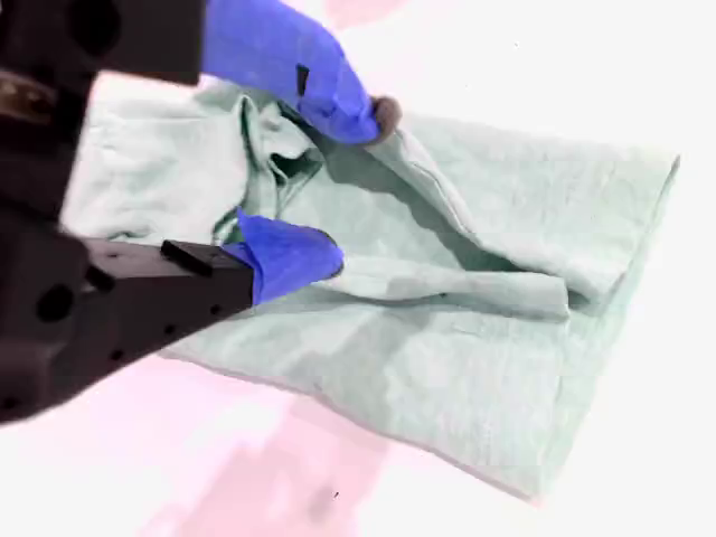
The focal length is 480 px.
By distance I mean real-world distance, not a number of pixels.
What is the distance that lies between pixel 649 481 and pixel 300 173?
0.532ft

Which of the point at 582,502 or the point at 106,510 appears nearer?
the point at 582,502

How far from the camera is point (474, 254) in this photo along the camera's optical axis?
165 mm

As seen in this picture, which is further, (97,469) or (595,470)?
(97,469)

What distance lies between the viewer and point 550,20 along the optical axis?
0.205 metres

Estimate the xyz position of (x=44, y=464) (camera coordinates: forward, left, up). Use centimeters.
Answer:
(22.7, 15.6, -10.4)

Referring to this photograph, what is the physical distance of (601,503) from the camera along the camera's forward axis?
141mm

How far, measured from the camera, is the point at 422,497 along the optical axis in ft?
0.522

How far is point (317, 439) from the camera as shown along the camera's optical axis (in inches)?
7.13

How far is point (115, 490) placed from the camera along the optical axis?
20.8 cm

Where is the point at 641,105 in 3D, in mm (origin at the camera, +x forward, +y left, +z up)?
(176, -92, 60)

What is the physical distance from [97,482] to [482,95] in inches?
9.64

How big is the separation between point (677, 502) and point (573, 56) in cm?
17.2

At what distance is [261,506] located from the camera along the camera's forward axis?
7.14 inches

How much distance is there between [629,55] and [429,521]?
19.5cm

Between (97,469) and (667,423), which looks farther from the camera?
(97,469)

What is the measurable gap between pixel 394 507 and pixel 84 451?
0.150 m

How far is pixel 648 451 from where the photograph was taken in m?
0.141

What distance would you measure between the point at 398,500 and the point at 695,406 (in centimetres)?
9.6

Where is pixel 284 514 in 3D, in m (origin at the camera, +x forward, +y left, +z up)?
(0.177, 0.035, -0.101)

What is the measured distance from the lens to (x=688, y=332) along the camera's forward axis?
0.481ft
